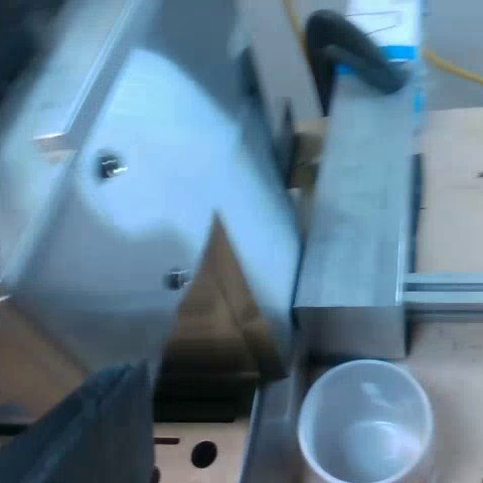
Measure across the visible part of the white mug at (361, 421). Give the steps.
Physical size ≈ 8.2 cm
Edge pixels: (299, 421), (434, 421)
Apparent size = 434 − 299 = 135 px
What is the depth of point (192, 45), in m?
0.309
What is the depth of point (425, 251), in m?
0.560
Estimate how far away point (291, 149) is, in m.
0.652
